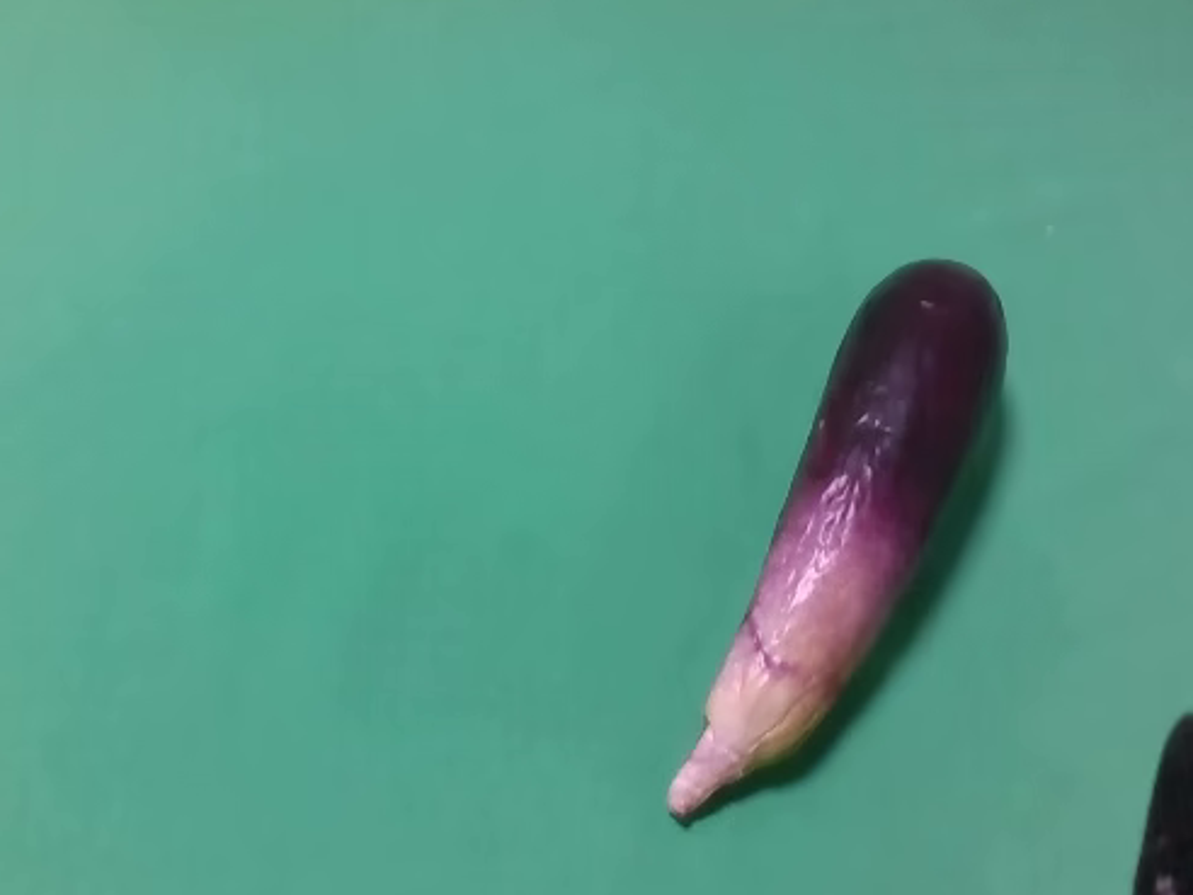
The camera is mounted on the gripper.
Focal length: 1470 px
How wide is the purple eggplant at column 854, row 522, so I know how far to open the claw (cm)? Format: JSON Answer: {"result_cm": 3.4}
